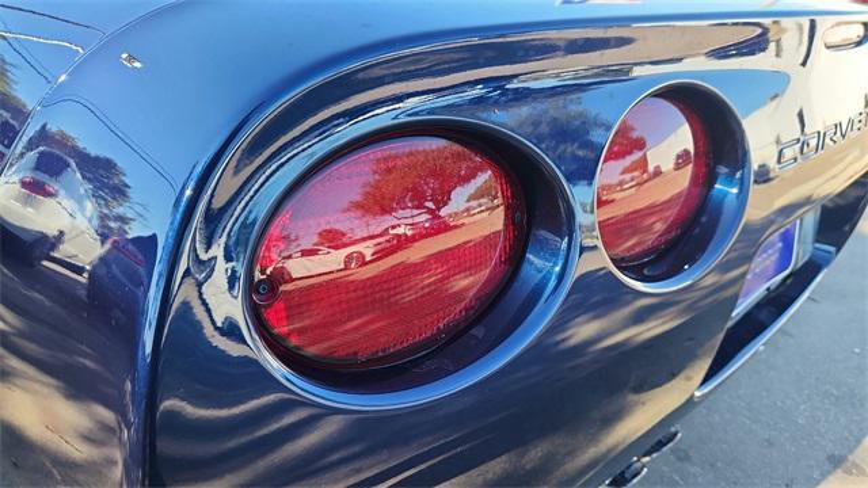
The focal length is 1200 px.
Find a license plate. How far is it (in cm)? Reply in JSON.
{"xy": [769, 266], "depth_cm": 195.8}
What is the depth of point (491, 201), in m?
1.248
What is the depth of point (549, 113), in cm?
122.2
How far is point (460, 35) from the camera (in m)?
1.160
